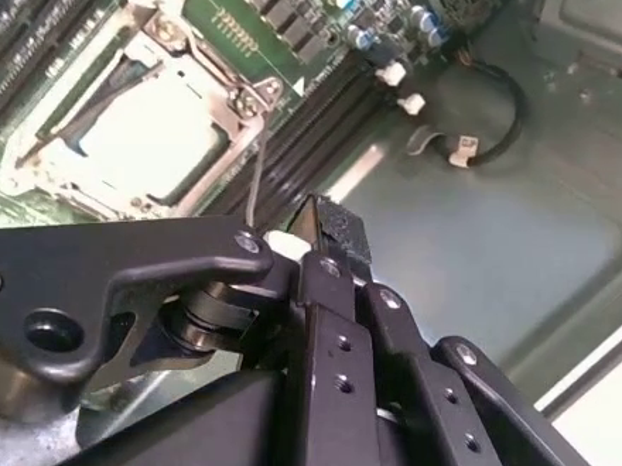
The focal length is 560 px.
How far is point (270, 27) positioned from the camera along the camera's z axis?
0.724 ft

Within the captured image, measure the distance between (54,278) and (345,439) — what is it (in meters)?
0.045

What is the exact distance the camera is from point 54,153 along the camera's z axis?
206 millimetres

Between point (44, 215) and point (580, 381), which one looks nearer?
point (580, 381)

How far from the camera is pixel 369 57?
23.7 cm

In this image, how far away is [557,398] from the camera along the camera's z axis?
17.7 cm

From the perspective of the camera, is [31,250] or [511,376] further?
[511,376]

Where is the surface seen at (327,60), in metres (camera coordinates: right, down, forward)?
(0.007, -0.074, 0.242)

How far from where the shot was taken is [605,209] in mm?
201

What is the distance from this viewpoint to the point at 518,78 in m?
0.246

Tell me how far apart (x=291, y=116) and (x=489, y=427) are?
0.572 ft

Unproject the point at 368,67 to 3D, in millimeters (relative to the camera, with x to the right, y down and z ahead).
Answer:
(24, -71, 241)

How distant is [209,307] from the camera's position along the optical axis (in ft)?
0.350

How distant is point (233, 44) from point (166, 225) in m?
0.135

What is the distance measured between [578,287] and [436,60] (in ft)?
0.424

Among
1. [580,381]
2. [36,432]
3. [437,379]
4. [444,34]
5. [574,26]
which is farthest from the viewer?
[444,34]

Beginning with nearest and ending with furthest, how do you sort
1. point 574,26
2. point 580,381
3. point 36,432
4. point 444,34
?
1. point 36,432
2. point 580,381
3. point 574,26
4. point 444,34

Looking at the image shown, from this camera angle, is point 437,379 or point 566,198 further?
point 566,198

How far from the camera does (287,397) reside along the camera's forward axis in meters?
0.082

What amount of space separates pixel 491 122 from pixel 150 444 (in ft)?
0.708

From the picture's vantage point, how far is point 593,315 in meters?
0.185

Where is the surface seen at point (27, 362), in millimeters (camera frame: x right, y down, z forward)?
(-32, 15, 63)

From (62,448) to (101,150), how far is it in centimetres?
16.3
